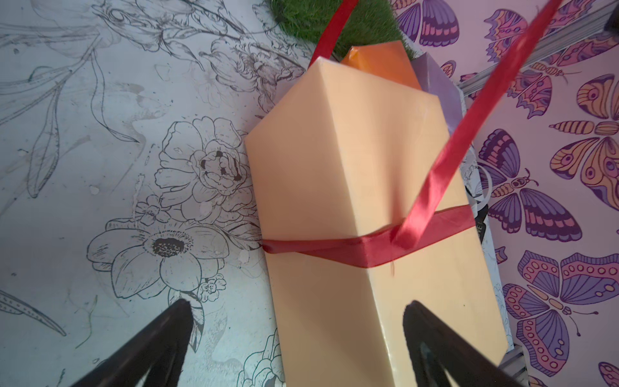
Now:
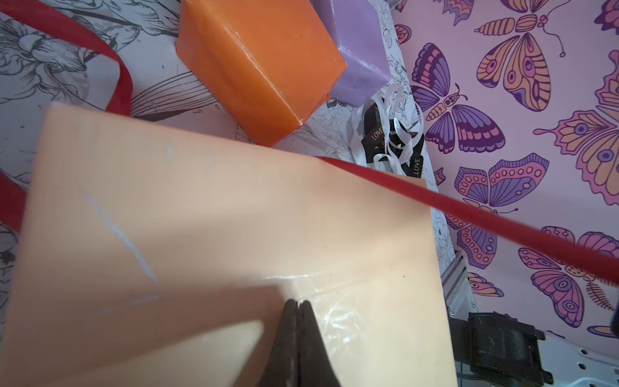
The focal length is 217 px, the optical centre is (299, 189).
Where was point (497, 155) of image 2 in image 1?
[572, 247]
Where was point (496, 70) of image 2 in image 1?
[572, 164]
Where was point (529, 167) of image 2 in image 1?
[612, 268]
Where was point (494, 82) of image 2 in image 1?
[570, 175]
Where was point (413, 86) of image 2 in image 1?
[479, 163]
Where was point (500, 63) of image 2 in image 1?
[577, 158]
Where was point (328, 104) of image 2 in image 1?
hidden
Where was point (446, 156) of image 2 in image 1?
[510, 236]
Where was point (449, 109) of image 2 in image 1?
[516, 191]
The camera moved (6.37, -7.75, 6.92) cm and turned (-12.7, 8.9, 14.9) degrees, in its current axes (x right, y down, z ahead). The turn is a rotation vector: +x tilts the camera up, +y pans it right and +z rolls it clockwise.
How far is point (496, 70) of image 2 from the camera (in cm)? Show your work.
Same point in image 1: (572, 164)
Lens distortion: small, but non-square pixels can throw off triangulation
Depth by eye ≈ 52.3 cm
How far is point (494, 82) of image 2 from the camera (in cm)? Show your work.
Same point in image 1: (570, 175)
Lens distortion: small, but non-square pixels can throw off triangulation
Depth by eye ≈ 52.8 cm
